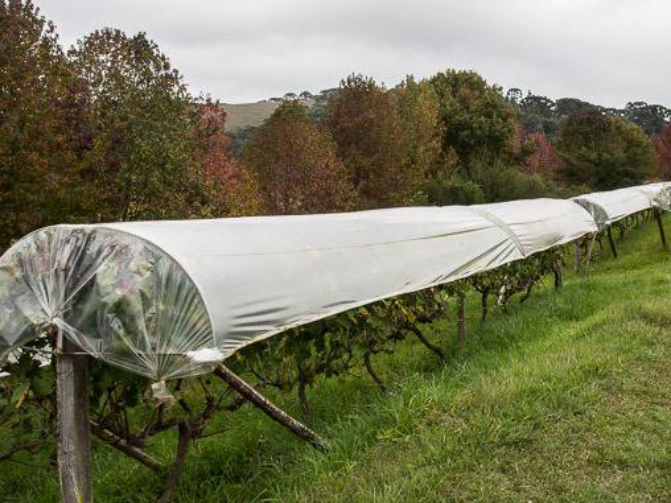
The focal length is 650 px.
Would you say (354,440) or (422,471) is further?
(354,440)

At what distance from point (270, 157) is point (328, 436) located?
27577 mm

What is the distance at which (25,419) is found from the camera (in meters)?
6.34

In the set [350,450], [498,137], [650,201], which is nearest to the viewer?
[350,450]

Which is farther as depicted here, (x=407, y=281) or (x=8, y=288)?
(x=407, y=281)

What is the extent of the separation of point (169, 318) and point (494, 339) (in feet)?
18.8

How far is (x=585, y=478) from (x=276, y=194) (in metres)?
26.7

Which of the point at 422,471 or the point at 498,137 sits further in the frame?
the point at 498,137

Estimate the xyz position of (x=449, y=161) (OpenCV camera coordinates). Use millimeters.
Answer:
(7240, -5617, 39990)

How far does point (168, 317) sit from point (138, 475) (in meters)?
2.66

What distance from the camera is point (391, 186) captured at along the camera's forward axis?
34.4m

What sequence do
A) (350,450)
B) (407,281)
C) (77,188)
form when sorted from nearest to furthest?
(350,450)
(407,281)
(77,188)

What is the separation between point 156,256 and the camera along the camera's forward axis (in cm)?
403

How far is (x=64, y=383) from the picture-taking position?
166 inches

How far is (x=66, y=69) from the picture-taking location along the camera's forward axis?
1946 centimetres

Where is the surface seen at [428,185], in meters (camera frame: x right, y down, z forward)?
(5.33, -3.71, 36.10)

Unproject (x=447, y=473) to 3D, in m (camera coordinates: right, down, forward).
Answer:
(0.78, 1.55, 4.40)

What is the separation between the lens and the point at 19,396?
483 centimetres

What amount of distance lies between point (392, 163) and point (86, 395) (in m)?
31.1

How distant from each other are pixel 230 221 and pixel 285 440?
2.09 m

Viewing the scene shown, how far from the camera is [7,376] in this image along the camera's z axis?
595 centimetres

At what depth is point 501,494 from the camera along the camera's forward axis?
4.10 meters

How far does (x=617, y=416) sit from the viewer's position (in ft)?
16.8
